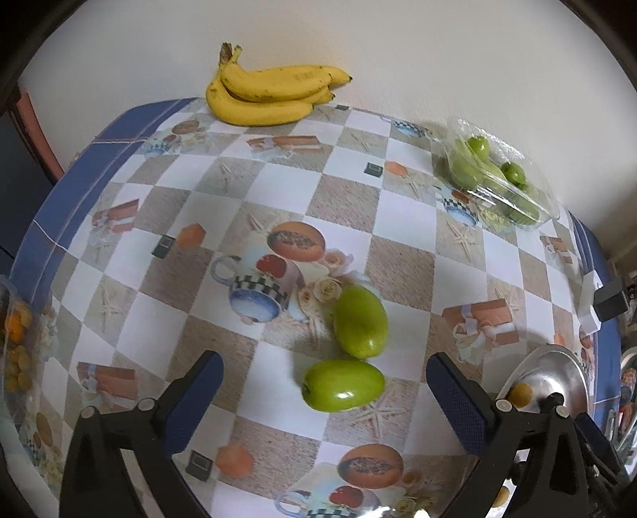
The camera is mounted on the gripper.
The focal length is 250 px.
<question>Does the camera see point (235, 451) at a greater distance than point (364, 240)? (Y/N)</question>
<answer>N.</answer>
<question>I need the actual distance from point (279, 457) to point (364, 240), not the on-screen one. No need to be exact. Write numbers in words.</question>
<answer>One hundred ninety-nine millimetres.</answer>
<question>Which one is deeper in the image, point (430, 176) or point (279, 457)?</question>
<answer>Point (430, 176).</answer>
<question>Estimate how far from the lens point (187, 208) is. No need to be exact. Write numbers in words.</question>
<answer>Two hundred twenty-five millimetres.</answer>
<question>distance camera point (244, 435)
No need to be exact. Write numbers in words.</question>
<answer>One hundred fifty-one millimetres.</answer>
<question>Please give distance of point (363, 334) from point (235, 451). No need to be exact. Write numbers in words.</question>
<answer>One hundred thirty-two millimetres.</answer>
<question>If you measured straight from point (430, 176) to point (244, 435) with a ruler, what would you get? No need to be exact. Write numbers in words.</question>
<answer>Three hundred forty-three millimetres.</answer>
